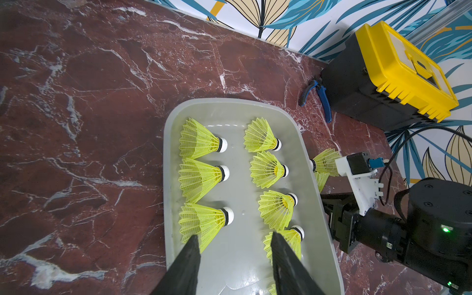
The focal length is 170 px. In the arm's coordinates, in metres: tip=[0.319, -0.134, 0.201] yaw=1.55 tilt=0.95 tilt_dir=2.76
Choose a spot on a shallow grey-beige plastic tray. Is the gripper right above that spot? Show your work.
Shallow grey-beige plastic tray: at (237, 184)
Spot straight below the gripper: (183, 229)
Offset right in the picture: about 0.093 m
Offset up in the picture: about 0.070 m
Picture right, in the arm's axes = (cos(yaw), sin(yaw)) = (cos(1.55), sin(1.55)) = (0.021, 1.000)
Picture up, in the arm's axes = (-sin(yaw), cos(yaw)) = (-1.000, 0.021)
Move = offset right * picture right + offset up * picture up = 0.093 * (0.021, 1.000) + 0.070 * (-1.000, 0.021) = (-0.068, 0.094) m
New position = tip + move = (0.319, -0.134) + (-0.068, 0.094) = (0.251, -0.040) m
Length of the move = sqrt((-0.068)^2 + 0.094^2) = 0.116 m
Lined up (within 0.02 m)? 0.116 >= 0.02, so no
